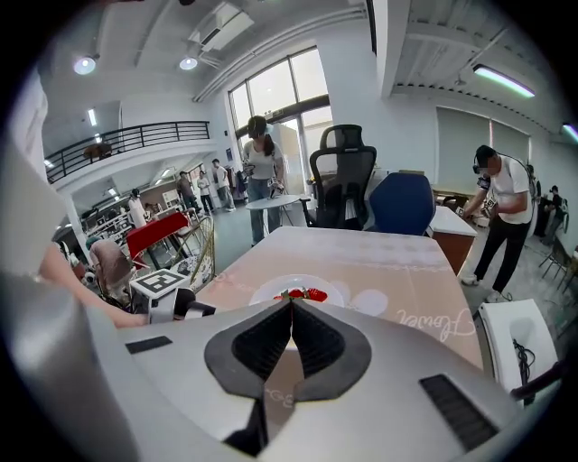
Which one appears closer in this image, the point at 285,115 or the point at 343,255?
the point at 343,255

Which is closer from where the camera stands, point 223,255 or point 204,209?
point 223,255

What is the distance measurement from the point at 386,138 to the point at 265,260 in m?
3.53

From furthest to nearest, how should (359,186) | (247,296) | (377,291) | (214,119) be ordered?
(214,119) → (359,186) → (247,296) → (377,291)

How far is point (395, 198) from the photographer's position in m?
0.77

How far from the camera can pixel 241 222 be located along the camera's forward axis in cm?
311.2

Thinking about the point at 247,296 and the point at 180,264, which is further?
the point at 180,264

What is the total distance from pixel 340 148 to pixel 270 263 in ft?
2.69

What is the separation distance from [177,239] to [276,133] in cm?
265.4

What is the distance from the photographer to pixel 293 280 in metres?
0.31

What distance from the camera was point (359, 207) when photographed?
1.04m

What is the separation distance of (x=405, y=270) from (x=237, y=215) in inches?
154.38

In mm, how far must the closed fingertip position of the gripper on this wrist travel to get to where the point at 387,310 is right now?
234

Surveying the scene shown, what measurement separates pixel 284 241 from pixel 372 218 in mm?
914

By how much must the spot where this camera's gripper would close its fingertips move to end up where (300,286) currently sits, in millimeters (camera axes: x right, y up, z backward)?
(26, -74, -189)

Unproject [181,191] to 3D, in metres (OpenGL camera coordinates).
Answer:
(-3.625, 1.276, -3.643)

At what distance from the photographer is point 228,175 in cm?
422.2

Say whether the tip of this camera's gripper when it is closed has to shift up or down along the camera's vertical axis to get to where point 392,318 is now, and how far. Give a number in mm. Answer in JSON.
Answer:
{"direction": "down", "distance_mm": 107}

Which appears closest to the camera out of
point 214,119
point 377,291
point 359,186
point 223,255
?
point 377,291

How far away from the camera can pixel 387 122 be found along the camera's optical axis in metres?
2.09

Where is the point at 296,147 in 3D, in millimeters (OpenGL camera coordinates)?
(124, 2151, -3194)

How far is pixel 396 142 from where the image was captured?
219.4 cm

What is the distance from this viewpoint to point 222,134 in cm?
396.0

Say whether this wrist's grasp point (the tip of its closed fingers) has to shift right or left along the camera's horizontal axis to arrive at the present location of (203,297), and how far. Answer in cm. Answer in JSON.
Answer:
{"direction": "left", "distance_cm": 22.7}

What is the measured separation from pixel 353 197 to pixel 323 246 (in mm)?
737

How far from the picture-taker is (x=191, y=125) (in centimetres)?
350.1

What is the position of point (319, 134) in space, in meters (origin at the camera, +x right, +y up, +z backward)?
(0.757, 2.654, -3.274)
